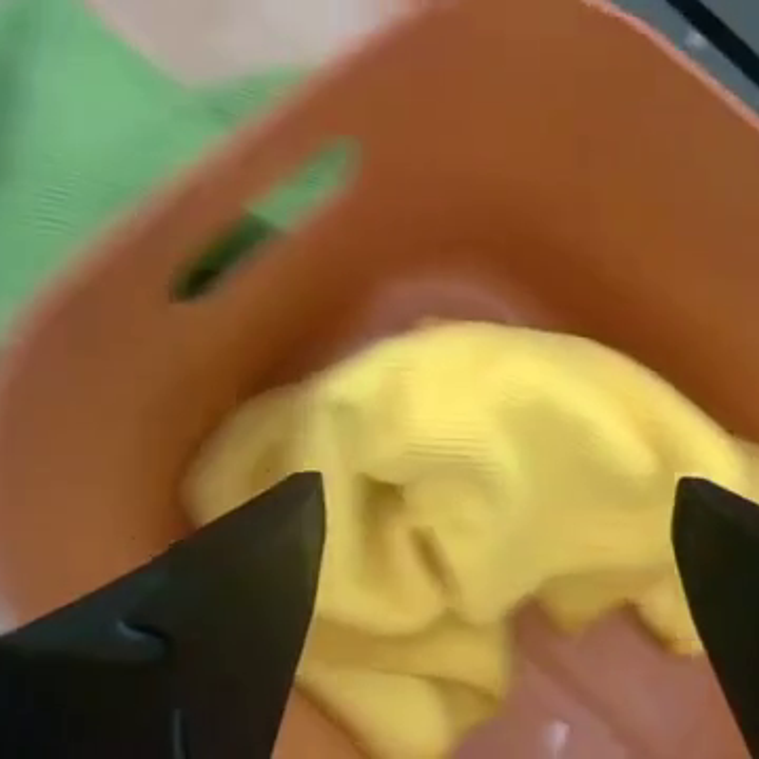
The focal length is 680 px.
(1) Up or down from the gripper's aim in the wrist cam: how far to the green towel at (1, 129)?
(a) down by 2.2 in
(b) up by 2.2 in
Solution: (b) up by 2.2 in
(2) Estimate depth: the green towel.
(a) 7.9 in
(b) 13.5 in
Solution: (a) 7.9 in
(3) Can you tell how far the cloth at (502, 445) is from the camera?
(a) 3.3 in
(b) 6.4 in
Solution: (b) 6.4 in
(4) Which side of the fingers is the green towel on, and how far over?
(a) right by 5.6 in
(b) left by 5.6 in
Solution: (b) left by 5.6 in
